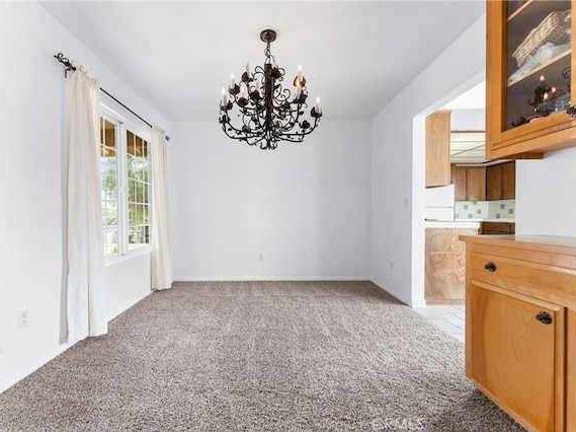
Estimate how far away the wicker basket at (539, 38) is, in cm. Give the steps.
Opposite edges: (512, 53), (570, 22)
Actual span ≈ 31.0 cm
Span in pixels = √((570 − 512)² + (53 − 22)²) = 66 px
Focal length ≈ 310 px
Distance from the camera = focal length × actual span ÷ span in pixels = 310 × 31.0 ÷ 66 = 145.6 cm
